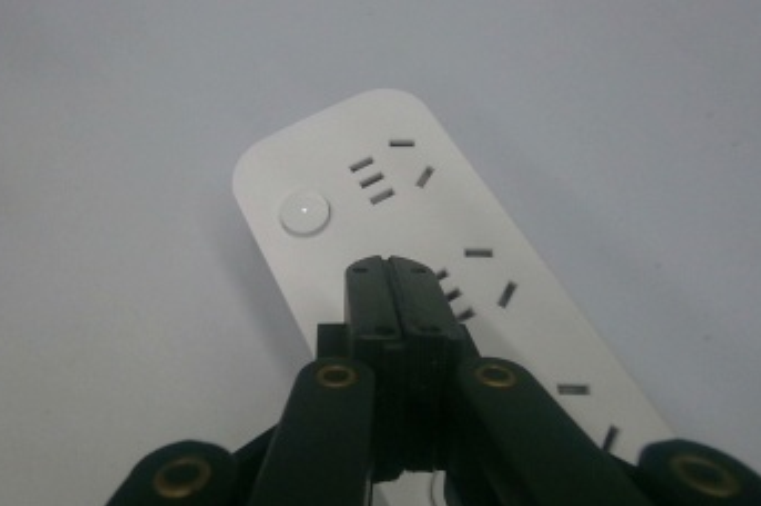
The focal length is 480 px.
[request] For a viewer looking at a mirror reflection of this photo, which item sits on the left-hand side, the round button @ [305, 211] or the power strip?
[reply] The power strip
[request] Sweeping your eyes across the image from left to right, which do you reach first, the round button @ [305, 211] or the power strip?
[reply] The round button
